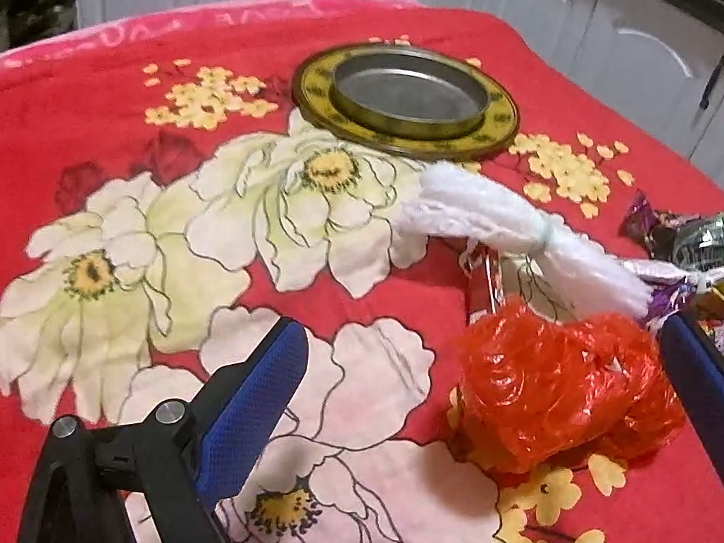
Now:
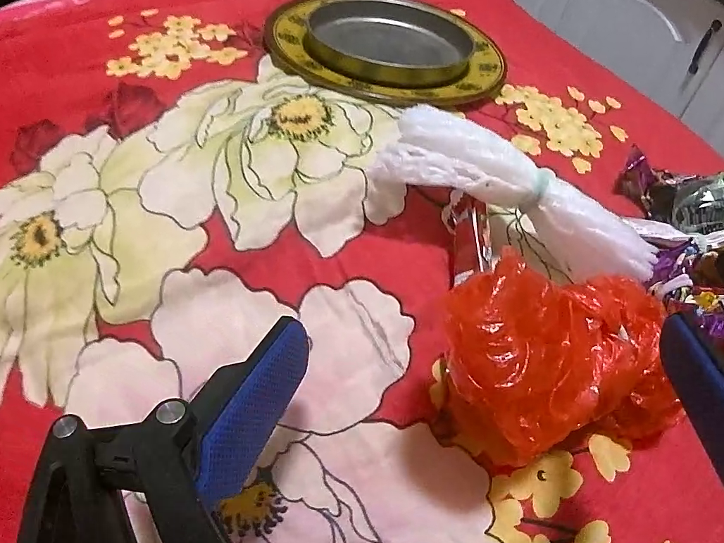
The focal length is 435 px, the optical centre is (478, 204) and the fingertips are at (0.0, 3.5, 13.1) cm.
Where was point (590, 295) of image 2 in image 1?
[586, 332]
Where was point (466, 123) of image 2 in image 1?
[480, 179]
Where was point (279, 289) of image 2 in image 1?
[316, 326]
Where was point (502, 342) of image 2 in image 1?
[502, 370]
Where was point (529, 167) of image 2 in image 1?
[536, 218]
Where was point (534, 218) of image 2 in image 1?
[541, 264]
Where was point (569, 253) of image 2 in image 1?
[572, 294]
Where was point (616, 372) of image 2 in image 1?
[608, 398]
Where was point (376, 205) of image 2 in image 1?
[400, 252]
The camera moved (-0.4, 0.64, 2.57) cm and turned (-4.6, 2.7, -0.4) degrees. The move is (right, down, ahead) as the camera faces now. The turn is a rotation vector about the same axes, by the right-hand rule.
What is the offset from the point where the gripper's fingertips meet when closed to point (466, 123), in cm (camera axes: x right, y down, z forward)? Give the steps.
Same point in image 1: (480, 179)
Lens distortion: small
With the camera's turn undone = (480, 179) rotated by (4.6, -2.7, 0.4) degrees = (460, 144)
Shift in y = 144 - 123 = 21 px
Pixels from centre = 144 - 204 = -60 px
Depth = (focal length * move down - pixels from centre * move ahead) / shift = (435 * 0.64 - (-60) * 2.57) / 21 = (278.4 - (-154.2)) / 21 = 432.6 / 21 = 20.6 cm
Right of the camera = (x - centre x) * depth / focal length = (466 - 478) * 20.6 / 435 = -0.6 cm
Down from the camera = (y - centre y) * depth / focal length = (123 - 204) * 20.6 / 435 = -3.8 cm
Offset = (right, down, depth) - fingertips = (-0.6, -3.8, 20.6) - (0.0, 3.5, 13.1) = (-0.6, -7.3, 7.5) cm
If I closed now, would that point be between the fingertips? no
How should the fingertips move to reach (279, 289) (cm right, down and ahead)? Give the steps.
Same point in image 1: (316, 326)
Lens distortion: too large to triangulate
Estimated depth ~ 15.7 cm
Right of the camera ~ -7.9 cm
Down from the camera ~ 3.4 cm
Offset = (right, down, depth) - fingertips = (-7.9, 3.4, 15.7) - (0.0, 3.5, 13.1) = (-7.9, -0.1, 2.6) cm
If I closed now, would that point be between the fingertips? no
